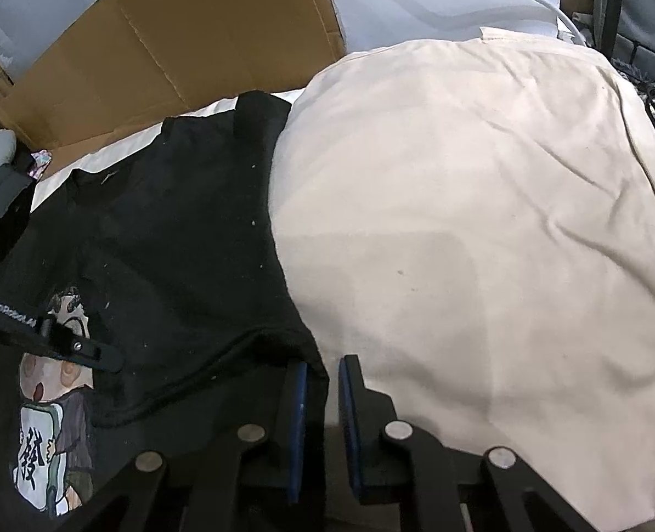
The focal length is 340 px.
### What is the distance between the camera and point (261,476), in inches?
~2.5in

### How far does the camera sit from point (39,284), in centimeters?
~27.1cm

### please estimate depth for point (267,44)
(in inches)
~10.9in

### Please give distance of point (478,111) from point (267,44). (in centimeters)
~22.4cm

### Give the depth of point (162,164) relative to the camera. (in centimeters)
~27.8cm

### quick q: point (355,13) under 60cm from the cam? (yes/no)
yes

